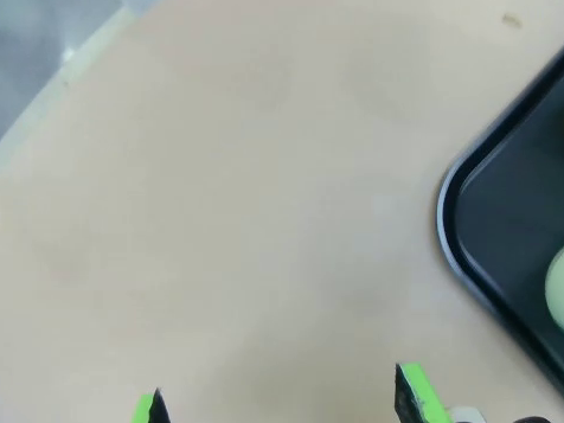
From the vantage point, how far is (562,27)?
0.256 m

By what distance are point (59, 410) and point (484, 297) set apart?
12.74 inches

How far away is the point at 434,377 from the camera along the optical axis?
243mm

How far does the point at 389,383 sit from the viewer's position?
0.248 metres

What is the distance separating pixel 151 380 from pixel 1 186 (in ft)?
0.693

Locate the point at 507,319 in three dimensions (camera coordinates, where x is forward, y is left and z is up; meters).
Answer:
(0.236, -0.140, -0.066)

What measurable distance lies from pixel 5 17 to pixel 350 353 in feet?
6.009

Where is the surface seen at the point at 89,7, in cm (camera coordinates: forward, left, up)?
(139.1, 72.8, 77.3)

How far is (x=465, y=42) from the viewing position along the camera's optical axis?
267 millimetres

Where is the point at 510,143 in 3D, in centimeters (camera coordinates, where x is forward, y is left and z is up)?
(24.8, -14.6, 4.4)

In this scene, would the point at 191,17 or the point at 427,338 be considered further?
the point at 191,17

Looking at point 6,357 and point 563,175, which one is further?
point 6,357

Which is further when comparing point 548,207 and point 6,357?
point 6,357

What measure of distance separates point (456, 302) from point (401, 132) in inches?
4.47

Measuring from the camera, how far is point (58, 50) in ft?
4.505

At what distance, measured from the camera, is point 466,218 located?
24.8cm

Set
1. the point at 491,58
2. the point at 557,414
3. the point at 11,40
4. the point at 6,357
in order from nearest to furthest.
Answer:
the point at 557,414 < the point at 491,58 < the point at 6,357 < the point at 11,40

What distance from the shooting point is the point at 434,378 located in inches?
9.56

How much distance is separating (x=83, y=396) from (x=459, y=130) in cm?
33.1

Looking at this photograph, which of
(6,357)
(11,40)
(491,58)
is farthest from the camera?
(11,40)

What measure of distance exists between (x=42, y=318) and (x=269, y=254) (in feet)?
0.630

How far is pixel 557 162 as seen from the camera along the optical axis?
240mm

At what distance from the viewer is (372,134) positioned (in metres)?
0.270
